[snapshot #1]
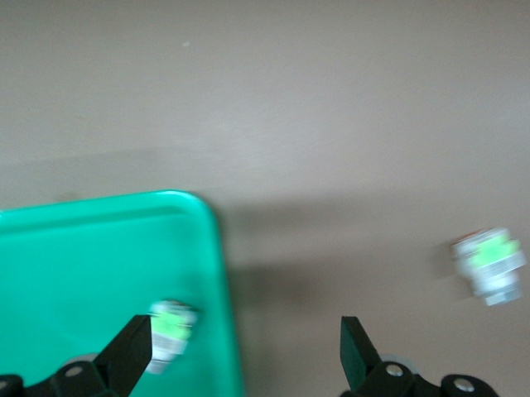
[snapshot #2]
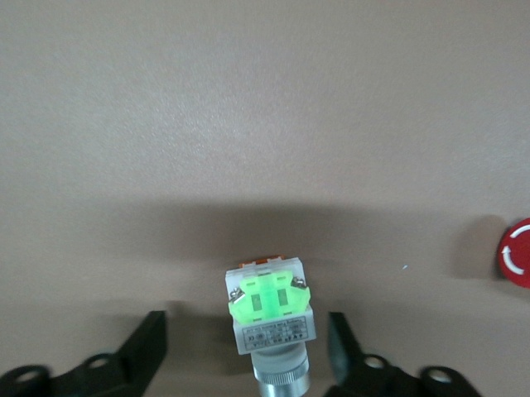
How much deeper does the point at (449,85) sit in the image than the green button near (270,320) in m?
Approximately 0.025 meters

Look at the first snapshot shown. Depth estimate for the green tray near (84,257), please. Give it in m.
Approximately 0.317 meters

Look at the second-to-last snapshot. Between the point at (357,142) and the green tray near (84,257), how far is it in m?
Approximately 0.291 meters

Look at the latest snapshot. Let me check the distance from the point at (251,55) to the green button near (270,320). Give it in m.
Approximately 0.131 meters

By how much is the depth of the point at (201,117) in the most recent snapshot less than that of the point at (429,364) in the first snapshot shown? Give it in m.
0.168 meters

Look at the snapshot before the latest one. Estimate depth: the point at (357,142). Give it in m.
Approximately 0.308 meters

